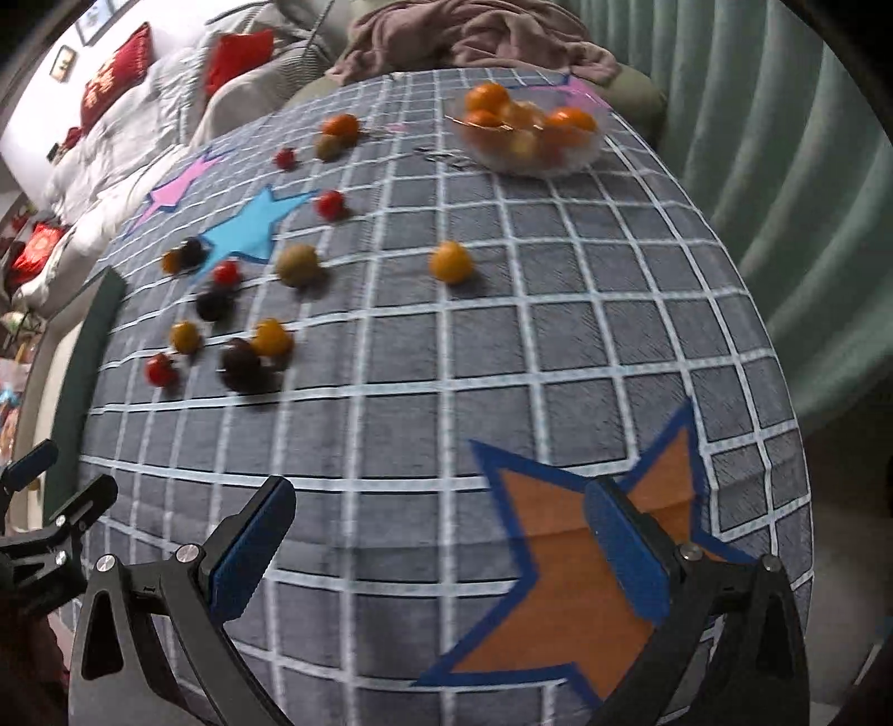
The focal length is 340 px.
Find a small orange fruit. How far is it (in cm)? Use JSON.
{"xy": [451, 263], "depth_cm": 16.2}
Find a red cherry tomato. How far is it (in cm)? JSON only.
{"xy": [330, 203], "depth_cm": 20.4}
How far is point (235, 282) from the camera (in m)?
0.200
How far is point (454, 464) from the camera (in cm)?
13.5
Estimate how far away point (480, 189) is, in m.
0.209
